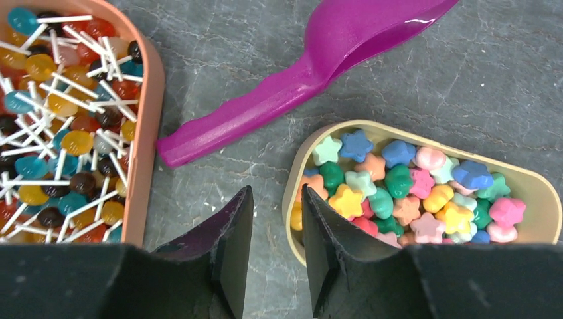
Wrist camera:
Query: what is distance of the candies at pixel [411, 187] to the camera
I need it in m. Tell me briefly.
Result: Estimated at 0.204 meters.
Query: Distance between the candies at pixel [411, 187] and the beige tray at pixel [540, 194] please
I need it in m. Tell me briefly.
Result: approx 0.090 meters
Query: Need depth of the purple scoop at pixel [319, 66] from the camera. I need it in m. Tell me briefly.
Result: Roughly 0.167 meters.
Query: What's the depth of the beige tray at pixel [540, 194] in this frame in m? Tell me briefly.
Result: Somewhere near 0.201 meters.
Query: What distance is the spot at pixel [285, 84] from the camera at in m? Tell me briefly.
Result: Approximately 0.174 meters.
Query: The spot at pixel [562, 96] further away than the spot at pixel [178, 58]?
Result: yes
